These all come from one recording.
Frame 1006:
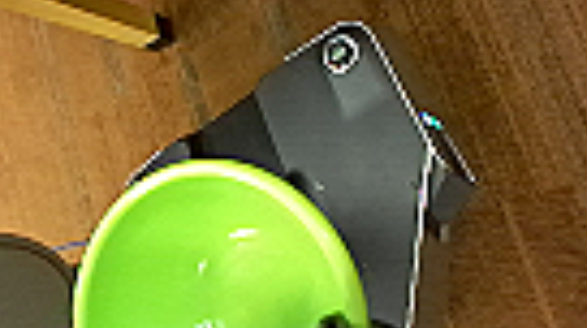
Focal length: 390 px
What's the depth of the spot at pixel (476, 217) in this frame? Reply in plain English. Maybe 0.791 m.
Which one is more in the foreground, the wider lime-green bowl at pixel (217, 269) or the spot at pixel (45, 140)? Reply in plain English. The closer one is the wider lime-green bowl at pixel (217, 269).
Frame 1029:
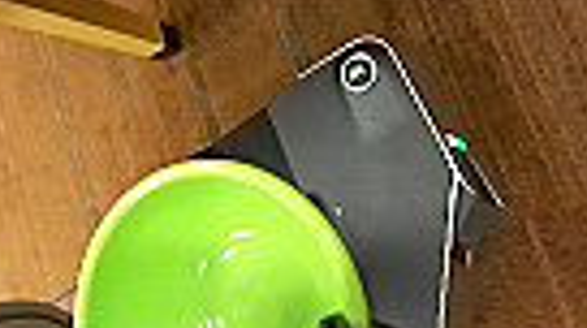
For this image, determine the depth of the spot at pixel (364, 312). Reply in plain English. It's 0.140 m away.
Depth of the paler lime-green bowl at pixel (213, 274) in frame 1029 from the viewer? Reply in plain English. It's about 0.181 m away.
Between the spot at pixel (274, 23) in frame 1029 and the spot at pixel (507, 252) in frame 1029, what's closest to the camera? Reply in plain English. The spot at pixel (507, 252) in frame 1029.
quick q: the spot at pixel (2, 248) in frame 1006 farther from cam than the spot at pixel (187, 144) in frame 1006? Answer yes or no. no
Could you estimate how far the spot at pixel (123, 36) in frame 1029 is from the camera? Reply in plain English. Around 0.939 m.
